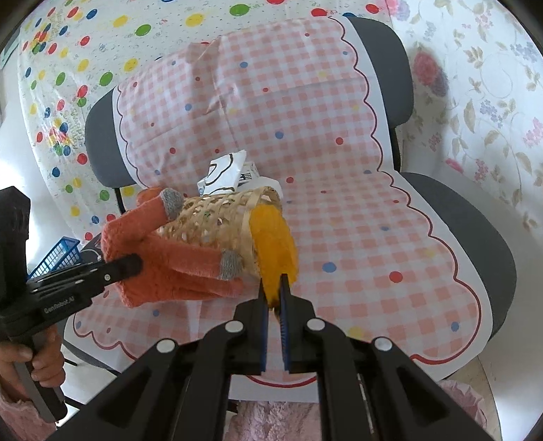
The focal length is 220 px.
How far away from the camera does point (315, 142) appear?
39.6 cm

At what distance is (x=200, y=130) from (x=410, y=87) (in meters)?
0.43

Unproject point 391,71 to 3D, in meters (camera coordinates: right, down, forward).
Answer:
(0.233, -0.295, 0.300)

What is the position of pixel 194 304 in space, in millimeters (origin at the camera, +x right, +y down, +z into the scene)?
(-82, 88, 206)

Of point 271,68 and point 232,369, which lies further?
point 271,68

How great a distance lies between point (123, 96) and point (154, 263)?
469mm

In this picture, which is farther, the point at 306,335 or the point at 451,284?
the point at 451,284

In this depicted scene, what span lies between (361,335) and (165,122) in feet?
1.55

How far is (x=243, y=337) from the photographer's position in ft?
0.24

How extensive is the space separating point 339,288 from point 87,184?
85.2cm

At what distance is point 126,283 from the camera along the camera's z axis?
0.16 metres

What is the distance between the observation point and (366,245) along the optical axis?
23.5 cm

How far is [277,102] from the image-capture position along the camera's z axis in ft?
1.18

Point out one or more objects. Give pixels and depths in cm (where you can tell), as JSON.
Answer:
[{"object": "glove", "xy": [166, 255], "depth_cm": 16.5}, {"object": "yellow scrap", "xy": [276, 248], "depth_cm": 12.4}, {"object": "blue crate", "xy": [57, 257]}, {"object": "grey office chair", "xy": [475, 220]}]

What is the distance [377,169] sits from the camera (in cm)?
39.1

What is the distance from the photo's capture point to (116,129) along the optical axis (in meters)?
0.40

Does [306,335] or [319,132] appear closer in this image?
[306,335]

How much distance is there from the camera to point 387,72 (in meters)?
0.30
